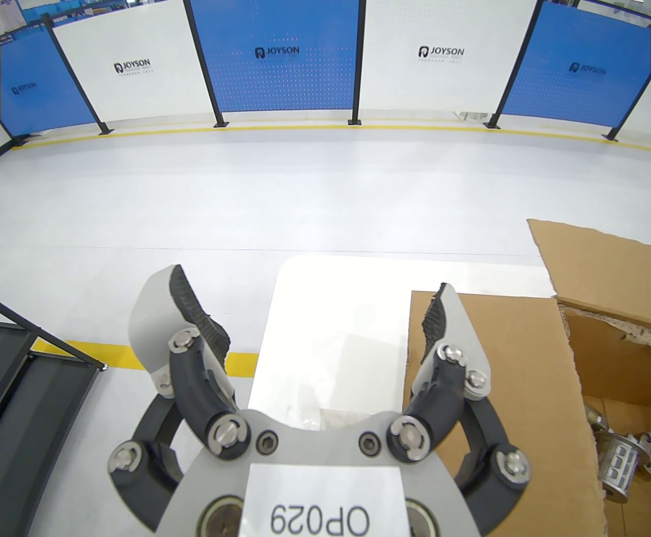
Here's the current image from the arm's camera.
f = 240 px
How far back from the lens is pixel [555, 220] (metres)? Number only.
1.48

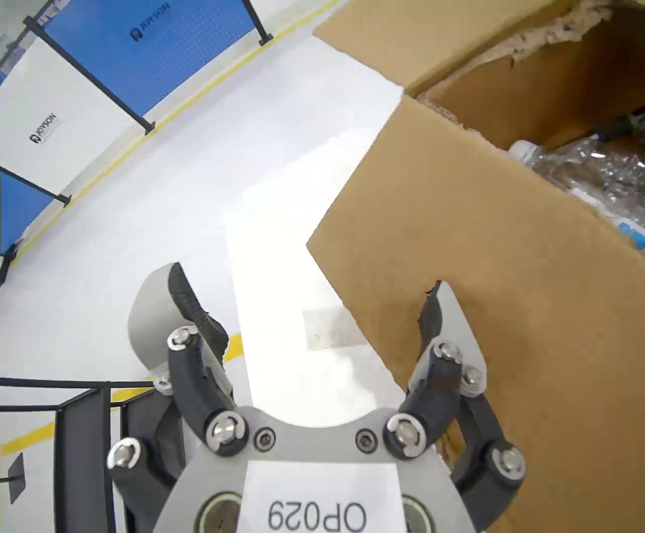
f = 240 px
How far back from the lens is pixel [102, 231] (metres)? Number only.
1.98

